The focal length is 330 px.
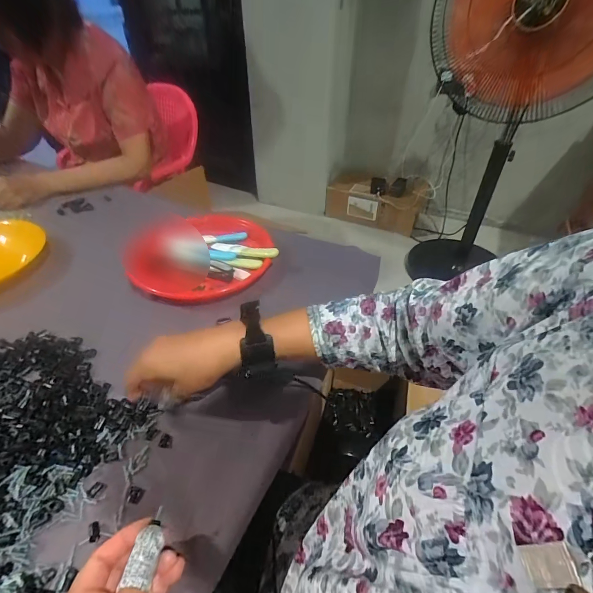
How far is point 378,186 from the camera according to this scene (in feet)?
6.398

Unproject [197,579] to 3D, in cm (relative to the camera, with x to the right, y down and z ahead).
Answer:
(-8.6, 24.5, 28.4)

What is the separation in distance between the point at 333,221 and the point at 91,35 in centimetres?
128.8

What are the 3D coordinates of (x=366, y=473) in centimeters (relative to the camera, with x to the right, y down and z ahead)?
(5.6, 14.1, 26.1)

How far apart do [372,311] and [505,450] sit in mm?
196

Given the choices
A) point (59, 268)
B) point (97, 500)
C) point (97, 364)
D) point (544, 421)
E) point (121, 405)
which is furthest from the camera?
point (59, 268)

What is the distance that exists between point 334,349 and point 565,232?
188.5cm

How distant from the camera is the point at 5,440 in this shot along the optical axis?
0.338m

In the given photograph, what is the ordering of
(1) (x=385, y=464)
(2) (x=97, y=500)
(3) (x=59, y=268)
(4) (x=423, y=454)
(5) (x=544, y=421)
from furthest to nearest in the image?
(3) (x=59, y=268) > (2) (x=97, y=500) > (1) (x=385, y=464) > (4) (x=423, y=454) > (5) (x=544, y=421)

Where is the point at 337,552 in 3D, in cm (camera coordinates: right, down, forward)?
(3.3, 20.7, 26.7)

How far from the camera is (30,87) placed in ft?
3.119

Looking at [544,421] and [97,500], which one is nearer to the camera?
[544,421]

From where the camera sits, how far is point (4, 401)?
40.0 centimetres

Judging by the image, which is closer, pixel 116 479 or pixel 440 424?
pixel 440 424

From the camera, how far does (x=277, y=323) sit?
1.199ft

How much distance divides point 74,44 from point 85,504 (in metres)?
1.005

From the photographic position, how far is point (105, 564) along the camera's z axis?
0.254 m

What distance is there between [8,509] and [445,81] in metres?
2.026

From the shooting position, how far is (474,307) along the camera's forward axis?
277 mm

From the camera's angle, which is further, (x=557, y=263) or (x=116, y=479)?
(x=116, y=479)

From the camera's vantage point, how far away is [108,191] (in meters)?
0.861

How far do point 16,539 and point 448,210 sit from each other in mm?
2206

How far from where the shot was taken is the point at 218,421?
1.285 feet
